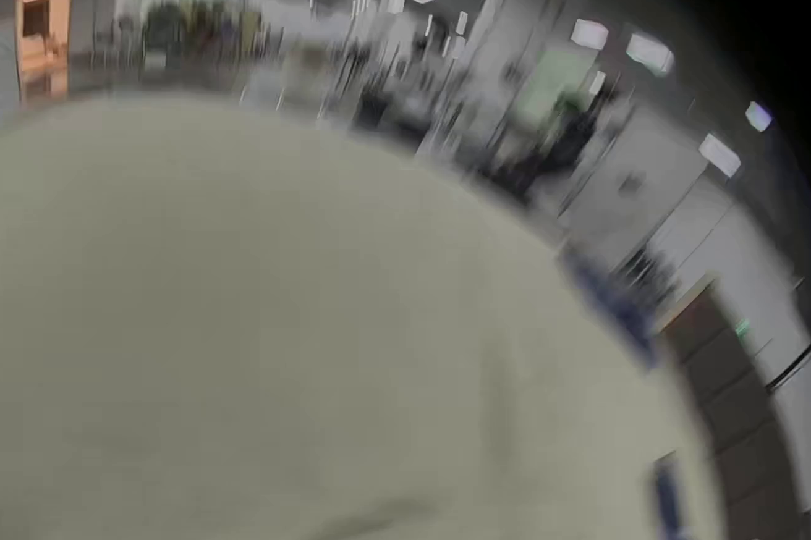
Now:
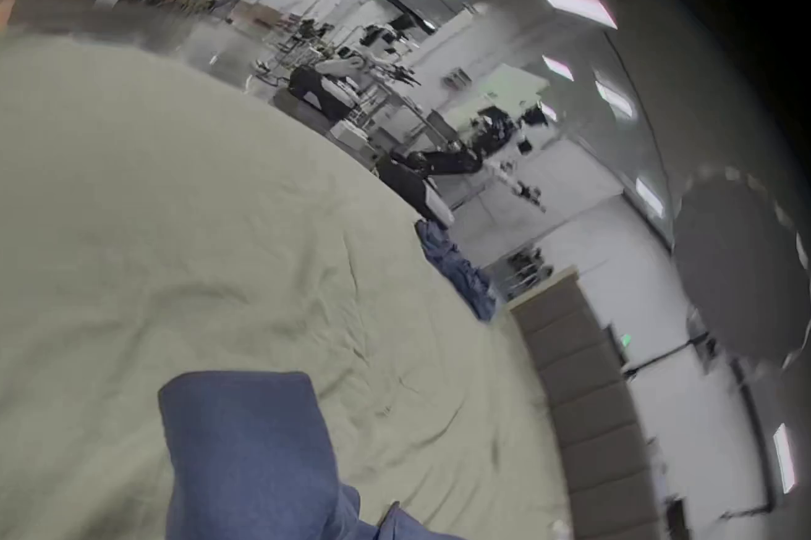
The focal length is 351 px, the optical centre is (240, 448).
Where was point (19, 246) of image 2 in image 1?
out of view
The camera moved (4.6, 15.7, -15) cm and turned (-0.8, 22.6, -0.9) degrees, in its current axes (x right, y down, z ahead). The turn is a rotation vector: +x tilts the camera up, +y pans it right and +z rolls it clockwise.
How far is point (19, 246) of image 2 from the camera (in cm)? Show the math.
Same point in image 1: out of view, so can't triangulate
Depth by eye ≈ 22.0 cm
